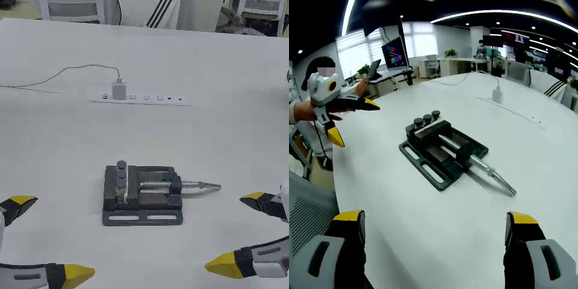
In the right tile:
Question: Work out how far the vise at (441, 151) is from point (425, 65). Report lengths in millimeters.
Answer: 4602 millimeters.

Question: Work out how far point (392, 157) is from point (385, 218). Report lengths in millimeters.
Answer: 135 millimeters.

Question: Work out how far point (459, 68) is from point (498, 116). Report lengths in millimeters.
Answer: 4075 millimeters.

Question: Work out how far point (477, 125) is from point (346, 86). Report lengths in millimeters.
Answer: 2982 millimeters.

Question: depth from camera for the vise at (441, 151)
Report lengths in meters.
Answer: 0.231 meters.

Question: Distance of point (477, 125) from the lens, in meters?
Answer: 0.333 meters.

